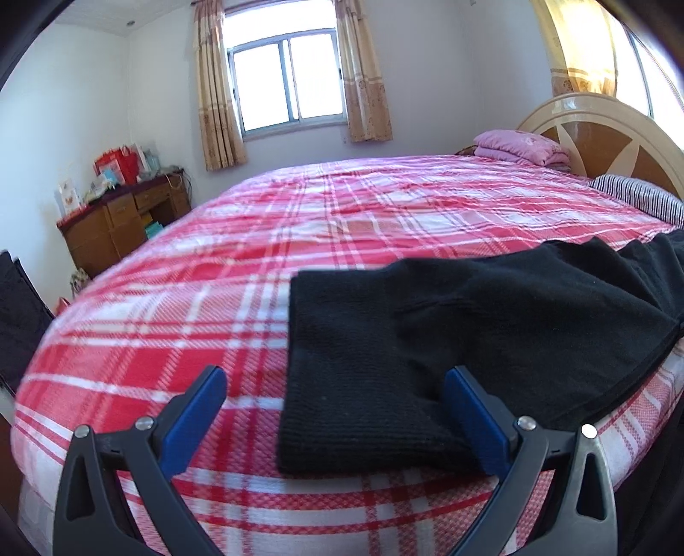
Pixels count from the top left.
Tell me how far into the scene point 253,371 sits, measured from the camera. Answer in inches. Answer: 5.0 inches
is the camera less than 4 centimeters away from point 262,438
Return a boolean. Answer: False
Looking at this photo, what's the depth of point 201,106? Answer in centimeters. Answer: 161.4 centimeters
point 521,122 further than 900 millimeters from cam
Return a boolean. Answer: True
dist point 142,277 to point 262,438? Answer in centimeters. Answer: 23.7 centimeters
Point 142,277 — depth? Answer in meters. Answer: 0.230 meters
